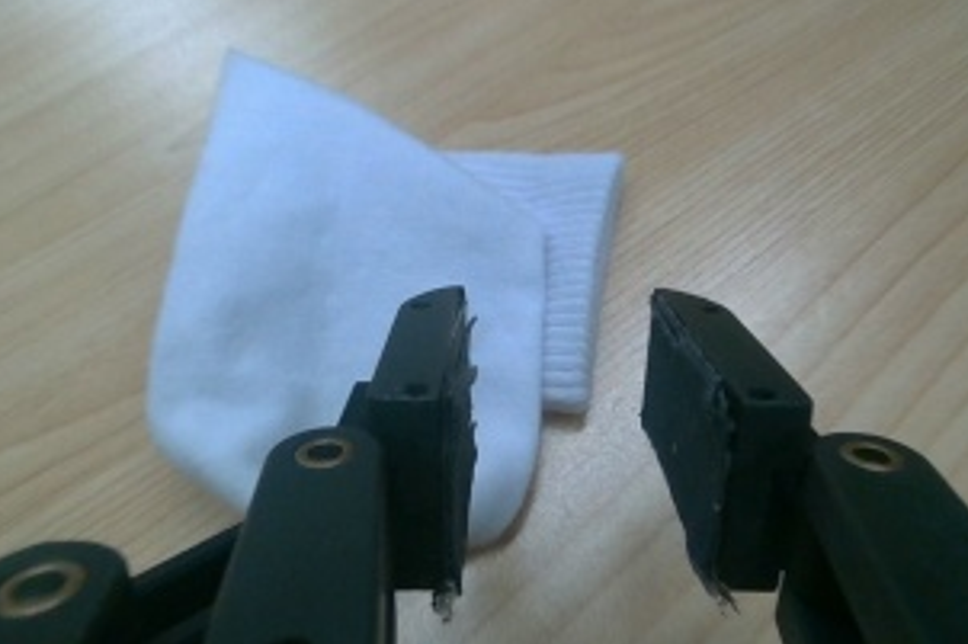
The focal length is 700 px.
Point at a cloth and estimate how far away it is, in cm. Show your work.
Location: (344, 219)
Edges: (174, 263), (589, 374)
Apparent span = √((589 − 174)² + (374 − 263)²) = 430 px
True span ≈ 9.0 cm
Depth = focal length × true span ÷ apparent span = 700 × 9.0 ÷ 430 = 14.7 cm
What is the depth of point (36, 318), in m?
0.18
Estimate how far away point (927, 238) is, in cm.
17.2
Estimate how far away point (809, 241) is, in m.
0.17
